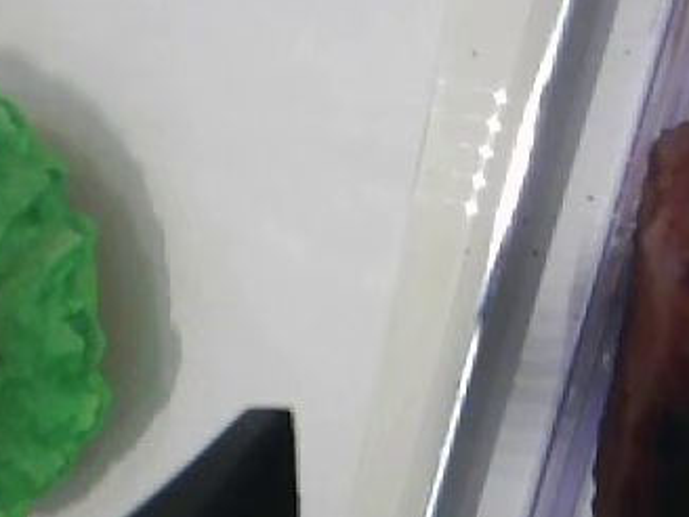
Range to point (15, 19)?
252 mm.
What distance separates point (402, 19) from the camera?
225 mm.
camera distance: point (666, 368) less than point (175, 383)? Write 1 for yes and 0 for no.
1
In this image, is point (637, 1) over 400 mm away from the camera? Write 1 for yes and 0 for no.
0
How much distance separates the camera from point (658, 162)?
157 mm.
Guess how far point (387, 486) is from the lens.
241 mm.
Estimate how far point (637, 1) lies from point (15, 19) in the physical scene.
143 mm.
